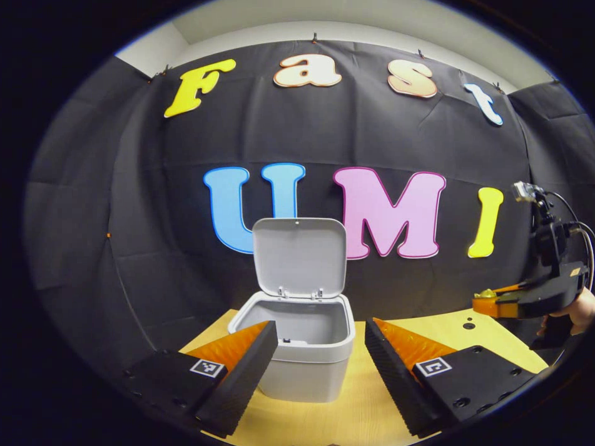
distance camera the point at (376, 117)
I need it in centimetres. approximately 50 centimeters
How far back from the lens is the garbage bin seen at (303, 348)? I need it in centimetres. approximately 24 centimeters
What's the depth to the point at (448, 151)? I need it in centimetres. approximately 47 centimeters
Can you tell how far the point at (264, 151) is from the camera? I need it in centimetres. approximately 58 centimeters
In this picture, how far from the camera is the point at (306, 281)? I need it in centimetres. approximately 43 centimeters
how far is it the point at (264, 151) to the garbage bin seen at (303, 348)
I need it in centimetres. approximately 58 centimeters
i need the depth for the point at (388, 284)
I need it in centimetres. approximately 61 centimeters
